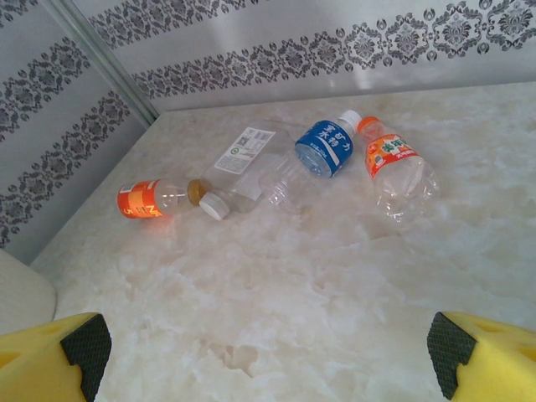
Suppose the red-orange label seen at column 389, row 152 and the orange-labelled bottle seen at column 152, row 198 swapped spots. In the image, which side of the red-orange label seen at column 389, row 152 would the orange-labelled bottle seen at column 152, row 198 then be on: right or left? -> right
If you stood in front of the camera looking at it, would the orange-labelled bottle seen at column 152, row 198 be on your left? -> no
